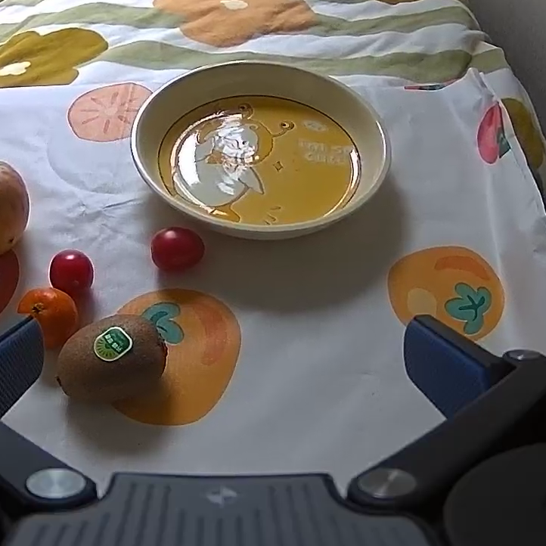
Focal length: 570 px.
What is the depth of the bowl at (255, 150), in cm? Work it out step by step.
Real size ≈ 19.7 cm
Edge pixels: (132, 150), (389, 150)
Apparent size = 389 - 132 = 257 px
Distance from the camera = focal length * real size / apparent size = 570 * 19.7 / 257 = 43.7 cm
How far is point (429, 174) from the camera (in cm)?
45.0
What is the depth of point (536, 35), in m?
1.025
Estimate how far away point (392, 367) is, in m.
0.332
